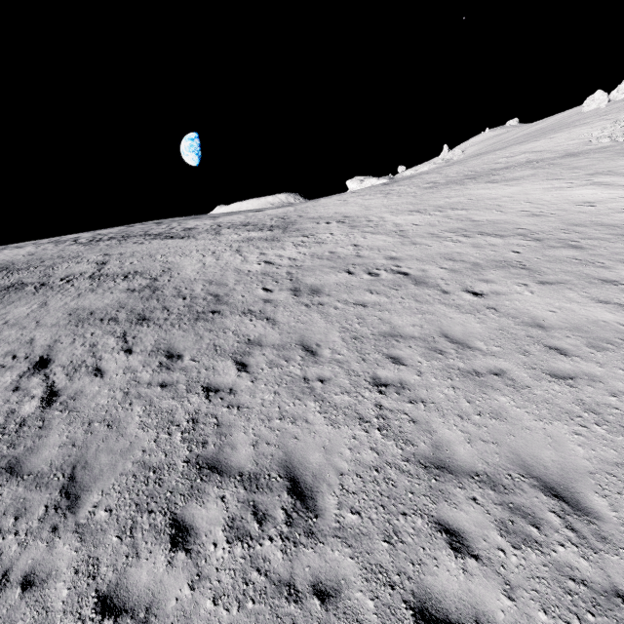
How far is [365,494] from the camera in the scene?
17.0 feet

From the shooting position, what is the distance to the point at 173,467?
5938 millimetres

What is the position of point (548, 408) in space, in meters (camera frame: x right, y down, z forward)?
(4.87, 1.98, 6.43)

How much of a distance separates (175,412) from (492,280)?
11.3 metres

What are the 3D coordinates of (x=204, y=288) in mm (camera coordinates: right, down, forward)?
(-4940, -1095, 14305)

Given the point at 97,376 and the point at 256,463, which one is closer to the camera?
the point at 256,463

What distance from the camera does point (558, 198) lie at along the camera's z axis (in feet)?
59.3

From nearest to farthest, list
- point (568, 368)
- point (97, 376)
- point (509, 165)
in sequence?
1. point (568, 368)
2. point (97, 376)
3. point (509, 165)

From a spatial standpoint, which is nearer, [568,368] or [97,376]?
[568,368]

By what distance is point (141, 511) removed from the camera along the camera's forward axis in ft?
17.1

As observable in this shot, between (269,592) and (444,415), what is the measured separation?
4.35m

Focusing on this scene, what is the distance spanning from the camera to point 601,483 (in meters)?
5.06

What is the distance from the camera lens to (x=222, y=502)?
526 centimetres

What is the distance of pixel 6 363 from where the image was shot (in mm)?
9781

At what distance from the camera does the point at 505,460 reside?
5535 mm

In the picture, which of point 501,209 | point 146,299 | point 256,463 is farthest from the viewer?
point 501,209

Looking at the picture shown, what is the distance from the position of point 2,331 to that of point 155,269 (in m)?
7.48

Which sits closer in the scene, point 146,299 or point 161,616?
point 161,616

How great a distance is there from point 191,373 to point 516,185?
24757 mm

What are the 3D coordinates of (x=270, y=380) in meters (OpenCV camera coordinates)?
(-1.05, 1.75, 7.94)

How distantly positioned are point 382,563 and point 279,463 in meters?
2.27

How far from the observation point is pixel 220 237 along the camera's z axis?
25.3 metres

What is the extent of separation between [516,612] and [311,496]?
116 inches
